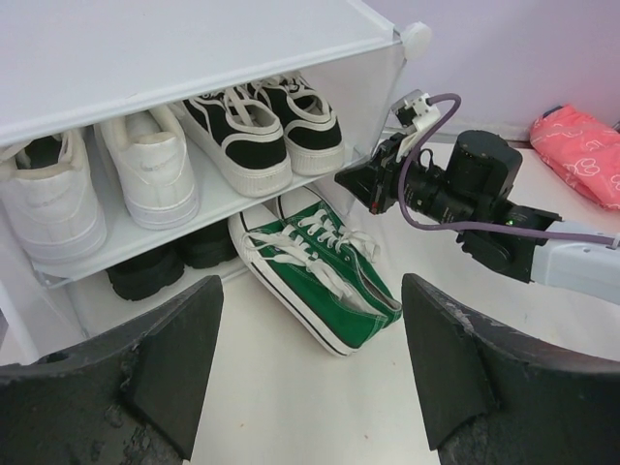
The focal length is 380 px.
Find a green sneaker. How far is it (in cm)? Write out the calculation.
Location: (327, 305)
Edges: (279, 300), (320, 258)
Span in pixels = √((320 - 279)² + (300 - 258)²) = 59 px
True span ≈ 7.5 cm
Distance = focal length · true span / span in pixels = 380 · 7.5 / 59 = 48.3 cm
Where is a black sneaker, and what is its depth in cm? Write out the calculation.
Location: (233, 126)
Edges: (214, 161), (271, 111)
Span in pixels = √((271 - 214)² + (161 - 111)²) = 76 px
True span ≈ 9.1 cm
Distance = focal length · true span / span in pixels = 380 · 9.1 / 76 = 45.5 cm
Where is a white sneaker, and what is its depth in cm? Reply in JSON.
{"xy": [54, 212], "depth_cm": 31.9}
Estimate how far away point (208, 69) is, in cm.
30.7
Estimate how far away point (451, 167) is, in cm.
43.7
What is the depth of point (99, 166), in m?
0.43
